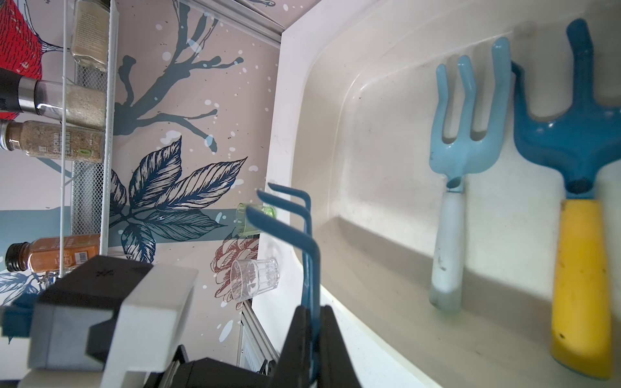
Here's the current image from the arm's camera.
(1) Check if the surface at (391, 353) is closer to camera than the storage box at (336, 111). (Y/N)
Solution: Y
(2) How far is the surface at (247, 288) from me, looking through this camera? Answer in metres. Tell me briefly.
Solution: From the viewpoint of this photo, the surface at (247, 288) is 0.465 metres away.
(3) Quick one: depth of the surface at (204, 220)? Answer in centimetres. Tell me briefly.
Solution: The depth of the surface at (204, 220) is 59.1 centimetres.
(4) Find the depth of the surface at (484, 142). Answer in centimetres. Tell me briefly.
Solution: From the viewpoint of this photo, the surface at (484, 142) is 19.0 centimetres away.
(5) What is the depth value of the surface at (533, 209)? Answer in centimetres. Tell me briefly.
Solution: The depth of the surface at (533, 209) is 17.1 centimetres.
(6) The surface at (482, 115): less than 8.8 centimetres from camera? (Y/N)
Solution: N
